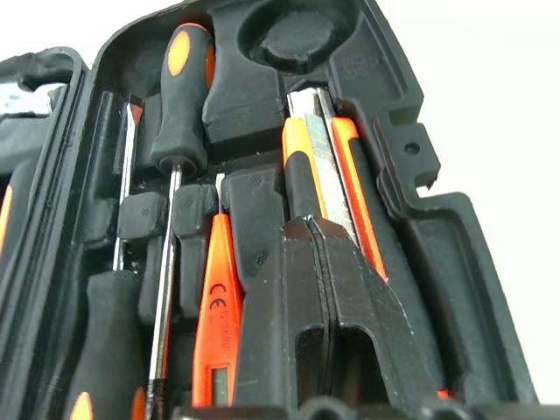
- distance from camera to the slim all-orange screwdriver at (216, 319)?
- Around 10.6 centimeters.
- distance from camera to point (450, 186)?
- Around 13.0 centimeters.
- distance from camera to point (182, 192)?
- Around 12.9 centimeters.
